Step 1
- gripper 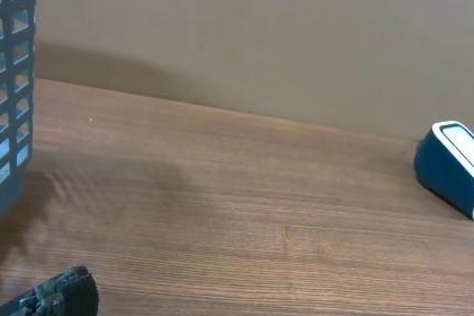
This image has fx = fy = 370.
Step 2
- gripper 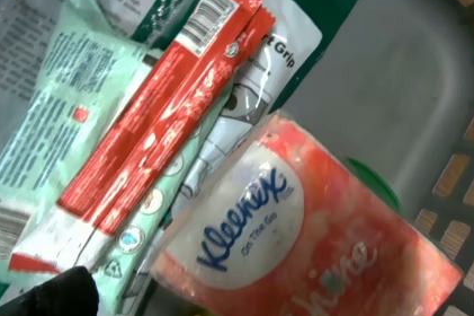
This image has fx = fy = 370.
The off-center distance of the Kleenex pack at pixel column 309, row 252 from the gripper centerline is 7 millimetres right.
